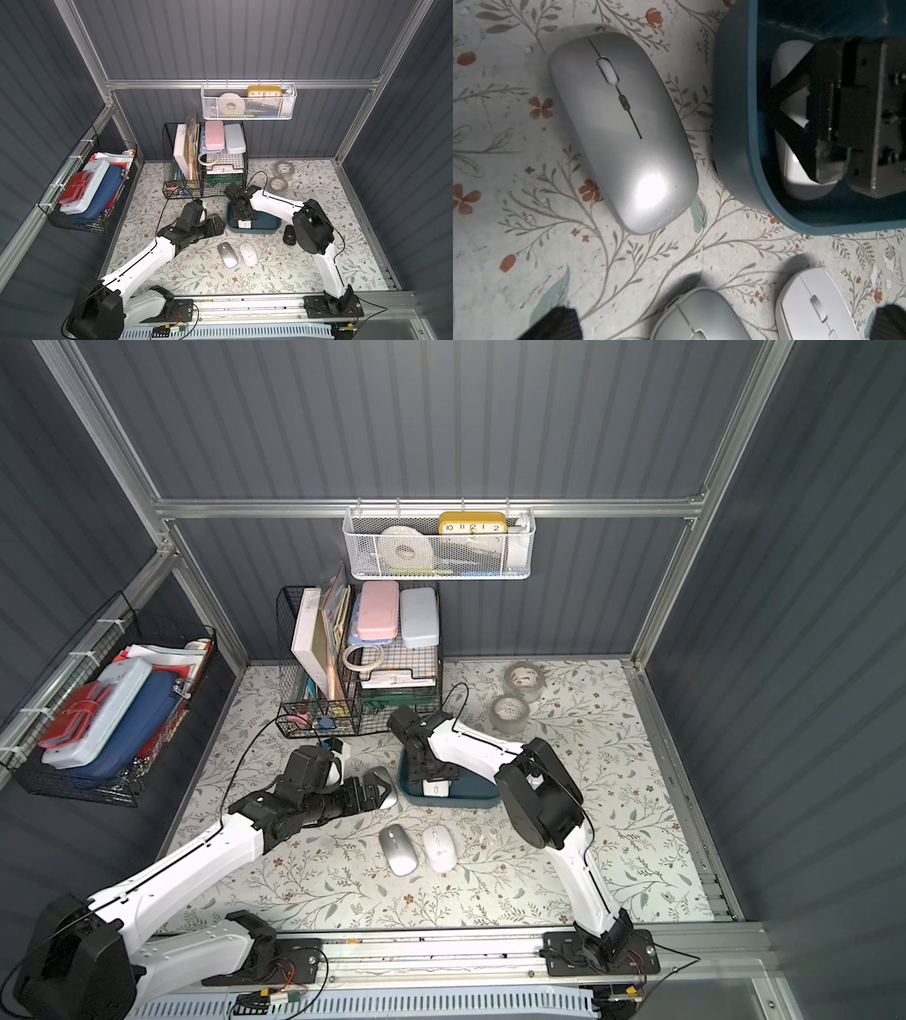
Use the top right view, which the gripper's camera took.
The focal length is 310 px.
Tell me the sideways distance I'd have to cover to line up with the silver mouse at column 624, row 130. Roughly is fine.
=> left: 0.05 metres
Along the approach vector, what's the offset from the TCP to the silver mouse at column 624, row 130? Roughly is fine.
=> 0.09 metres
